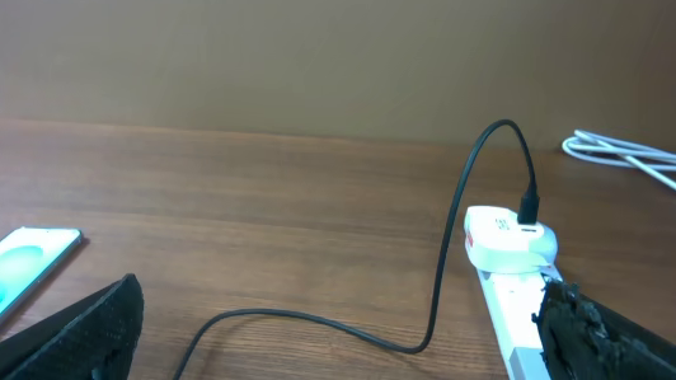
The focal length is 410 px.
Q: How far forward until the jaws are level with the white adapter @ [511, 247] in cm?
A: 19.8
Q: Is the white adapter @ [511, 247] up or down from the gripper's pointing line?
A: down
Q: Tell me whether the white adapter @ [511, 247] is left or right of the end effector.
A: right
